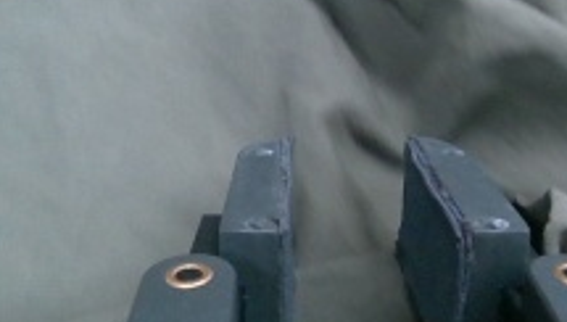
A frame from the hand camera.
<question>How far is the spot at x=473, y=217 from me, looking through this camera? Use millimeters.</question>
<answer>It's roughly 80 mm from the lens.</answer>
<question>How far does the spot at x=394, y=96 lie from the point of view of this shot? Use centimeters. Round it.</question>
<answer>The spot at x=394, y=96 sits about 14 cm away.</answer>
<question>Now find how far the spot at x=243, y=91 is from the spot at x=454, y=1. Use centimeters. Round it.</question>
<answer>About 6 cm, straight-line.</answer>
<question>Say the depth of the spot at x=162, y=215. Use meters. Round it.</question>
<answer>Close to 0.12 m.</answer>
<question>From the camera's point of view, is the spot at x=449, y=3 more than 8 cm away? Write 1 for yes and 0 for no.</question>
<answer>1</answer>
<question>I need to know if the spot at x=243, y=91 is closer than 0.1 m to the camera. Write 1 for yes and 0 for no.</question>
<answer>0</answer>
